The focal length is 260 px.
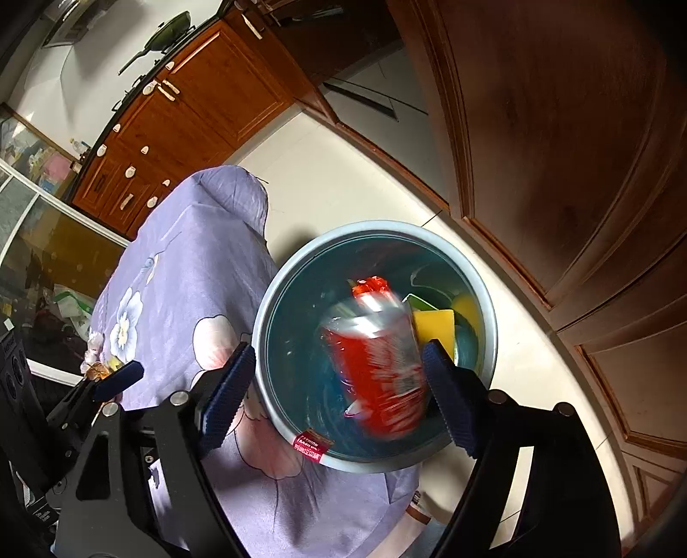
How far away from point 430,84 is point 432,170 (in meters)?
0.260

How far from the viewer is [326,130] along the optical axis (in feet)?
3.564

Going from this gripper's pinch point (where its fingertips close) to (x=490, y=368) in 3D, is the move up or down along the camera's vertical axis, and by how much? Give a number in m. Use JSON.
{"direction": "down", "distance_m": 0.031}

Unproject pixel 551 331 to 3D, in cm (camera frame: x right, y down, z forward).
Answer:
(49.5, 12.6, 45.8)

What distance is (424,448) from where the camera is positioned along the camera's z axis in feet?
0.539

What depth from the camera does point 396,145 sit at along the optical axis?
1.913ft

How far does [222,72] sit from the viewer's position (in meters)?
0.875

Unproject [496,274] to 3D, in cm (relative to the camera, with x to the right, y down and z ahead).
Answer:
(38.7, -0.6, 56.9)

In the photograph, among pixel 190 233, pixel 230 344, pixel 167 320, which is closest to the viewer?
pixel 230 344

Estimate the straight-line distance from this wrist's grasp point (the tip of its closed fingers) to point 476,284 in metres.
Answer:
0.129

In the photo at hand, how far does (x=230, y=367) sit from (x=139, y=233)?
1.759ft

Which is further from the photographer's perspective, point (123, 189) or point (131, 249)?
point (123, 189)

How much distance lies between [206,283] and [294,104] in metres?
1.323

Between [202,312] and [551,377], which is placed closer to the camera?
[202,312]

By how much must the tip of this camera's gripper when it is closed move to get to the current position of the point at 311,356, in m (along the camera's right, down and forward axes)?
(-0.037, 0.065, 0.199)

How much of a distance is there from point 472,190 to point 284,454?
0.473 meters

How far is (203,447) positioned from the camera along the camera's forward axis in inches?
2.41

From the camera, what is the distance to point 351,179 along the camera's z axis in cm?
89.7

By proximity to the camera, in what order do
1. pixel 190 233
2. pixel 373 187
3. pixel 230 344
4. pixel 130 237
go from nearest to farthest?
pixel 230 344 < pixel 190 233 < pixel 373 187 < pixel 130 237

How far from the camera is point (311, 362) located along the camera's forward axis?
0.323 metres

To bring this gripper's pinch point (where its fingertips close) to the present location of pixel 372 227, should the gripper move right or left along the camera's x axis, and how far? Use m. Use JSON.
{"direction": "right", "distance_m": 0.030}

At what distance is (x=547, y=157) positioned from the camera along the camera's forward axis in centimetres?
19.0

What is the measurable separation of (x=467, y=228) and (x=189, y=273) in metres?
0.532

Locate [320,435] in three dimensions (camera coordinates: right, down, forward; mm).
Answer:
(-18, 157, 228)

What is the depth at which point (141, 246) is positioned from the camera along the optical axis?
408 millimetres

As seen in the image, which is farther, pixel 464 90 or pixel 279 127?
pixel 279 127

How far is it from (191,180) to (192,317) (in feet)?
0.944
